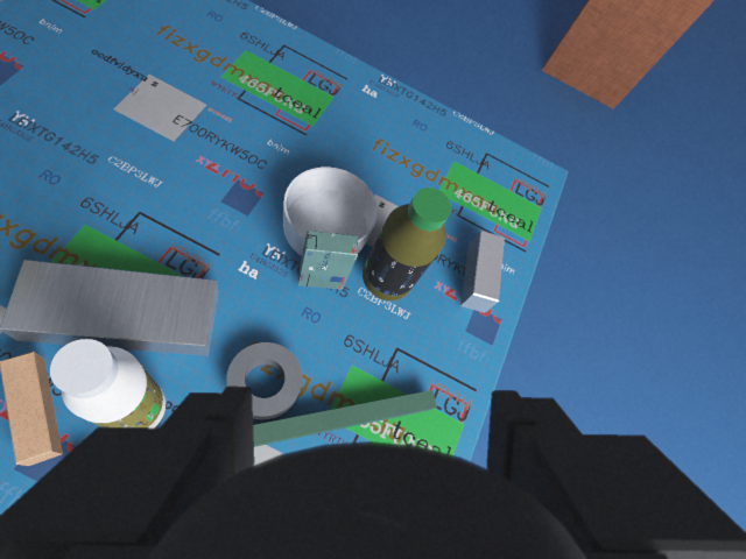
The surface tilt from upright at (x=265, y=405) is 90°.
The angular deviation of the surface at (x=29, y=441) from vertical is 90°.
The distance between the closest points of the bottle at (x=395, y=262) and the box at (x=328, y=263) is 0.019 m.
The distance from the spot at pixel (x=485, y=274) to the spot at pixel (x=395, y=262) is 0.111 m.
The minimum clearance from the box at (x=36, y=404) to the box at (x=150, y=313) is 0.013 m.
